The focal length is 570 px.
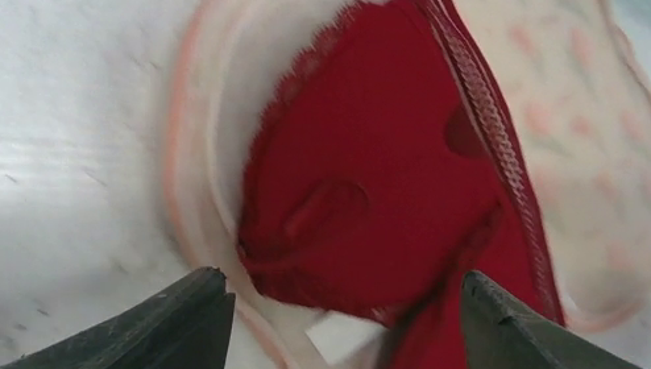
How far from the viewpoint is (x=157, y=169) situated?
9.80 inches

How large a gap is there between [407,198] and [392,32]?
2.85 inches

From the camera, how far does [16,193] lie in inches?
8.79

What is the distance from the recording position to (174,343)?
4.15 inches

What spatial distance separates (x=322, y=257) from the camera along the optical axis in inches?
9.45

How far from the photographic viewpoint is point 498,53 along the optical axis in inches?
13.71

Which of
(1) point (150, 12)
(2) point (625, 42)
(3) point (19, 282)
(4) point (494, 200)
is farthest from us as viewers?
(2) point (625, 42)

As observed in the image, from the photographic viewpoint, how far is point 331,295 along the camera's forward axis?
0.249m

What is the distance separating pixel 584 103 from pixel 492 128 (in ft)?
0.501

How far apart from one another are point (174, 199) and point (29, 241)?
0.058 meters

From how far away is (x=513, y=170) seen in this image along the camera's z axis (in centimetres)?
28.3

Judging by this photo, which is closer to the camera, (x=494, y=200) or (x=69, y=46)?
(x=69, y=46)

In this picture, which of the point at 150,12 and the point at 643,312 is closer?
the point at 150,12

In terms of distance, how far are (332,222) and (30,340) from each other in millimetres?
127

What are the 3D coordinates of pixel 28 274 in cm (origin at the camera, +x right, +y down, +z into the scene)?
(-11.4, 3.5, 22.4)

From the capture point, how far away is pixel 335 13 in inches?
11.52

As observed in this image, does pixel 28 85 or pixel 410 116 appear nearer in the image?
pixel 28 85

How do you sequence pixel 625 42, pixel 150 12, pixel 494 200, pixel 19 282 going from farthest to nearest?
pixel 625 42 > pixel 494 200 > pixel 150 12 > pixel 19 282

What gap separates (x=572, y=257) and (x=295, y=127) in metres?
0.243

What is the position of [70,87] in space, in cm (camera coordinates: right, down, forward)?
(-10.1, -3.8, 23.4)

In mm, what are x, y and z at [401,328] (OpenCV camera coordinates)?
(37, 70, 274)

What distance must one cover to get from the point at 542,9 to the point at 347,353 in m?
0.252

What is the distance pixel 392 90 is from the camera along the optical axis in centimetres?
24.6
